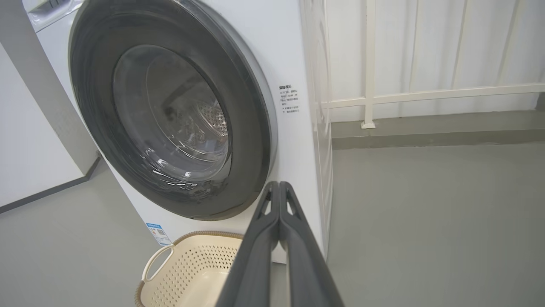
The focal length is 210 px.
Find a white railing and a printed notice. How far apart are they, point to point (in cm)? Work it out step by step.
White railing: at (500, 88), depth ≈ 90.2 cm
Printed notice: at (288, 92), depth ≈ 33.9 cm
Difference in the image plane ≈ 102.9 cm
Depth difference = 90.2 − 33.9 = 56.3 cm
Total distance = √(difference in the image plane² + depth difference²) = √(102.9² + 56.3²) = 117.3 cm
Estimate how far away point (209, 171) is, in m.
0.486
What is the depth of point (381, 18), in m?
0.905
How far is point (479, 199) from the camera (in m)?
0.645
